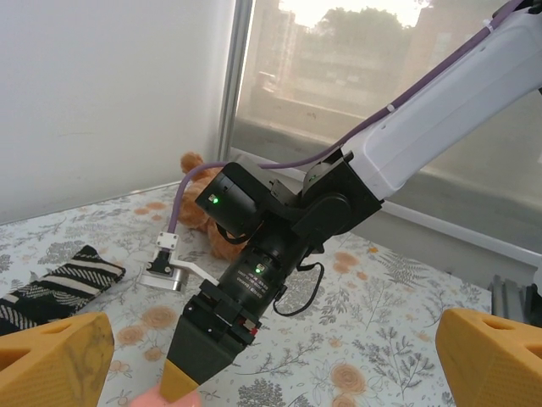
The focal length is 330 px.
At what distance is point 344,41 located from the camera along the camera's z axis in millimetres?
783

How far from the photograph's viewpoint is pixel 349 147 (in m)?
0.313

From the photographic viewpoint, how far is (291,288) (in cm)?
52.1

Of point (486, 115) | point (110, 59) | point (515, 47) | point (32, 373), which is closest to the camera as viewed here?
point (32, 373)

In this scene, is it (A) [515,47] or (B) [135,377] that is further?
(B) [135,377]

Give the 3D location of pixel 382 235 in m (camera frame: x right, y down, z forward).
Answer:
(0.289, 0.079, 0.837)

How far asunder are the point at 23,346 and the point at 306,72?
34.37 inches

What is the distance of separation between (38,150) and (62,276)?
29.6cm

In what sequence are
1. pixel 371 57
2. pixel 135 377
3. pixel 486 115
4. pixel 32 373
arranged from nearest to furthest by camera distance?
pixel 32 373 → pixel 486 115 → pixel 135 377 → pixel 371 57

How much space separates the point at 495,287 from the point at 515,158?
0.848 ft

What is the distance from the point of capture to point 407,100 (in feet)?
0.942

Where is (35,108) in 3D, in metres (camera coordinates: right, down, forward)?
(-0.399, -0.165, 0.570)

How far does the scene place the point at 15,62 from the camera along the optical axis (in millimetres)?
523

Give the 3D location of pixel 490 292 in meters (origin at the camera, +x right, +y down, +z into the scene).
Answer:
(0.420, 0.168, 0.621)

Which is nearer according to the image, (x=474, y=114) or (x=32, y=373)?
(x=32, y=373)

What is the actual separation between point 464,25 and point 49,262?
84.9 cm

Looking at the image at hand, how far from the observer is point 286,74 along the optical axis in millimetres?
881

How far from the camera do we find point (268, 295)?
0.318 meters

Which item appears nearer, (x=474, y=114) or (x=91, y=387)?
(x=91, y=387)

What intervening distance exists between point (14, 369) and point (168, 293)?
1.353 feet

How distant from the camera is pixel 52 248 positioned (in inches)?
19.74

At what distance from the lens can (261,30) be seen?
88.3 cm

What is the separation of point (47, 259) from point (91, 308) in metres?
0.134
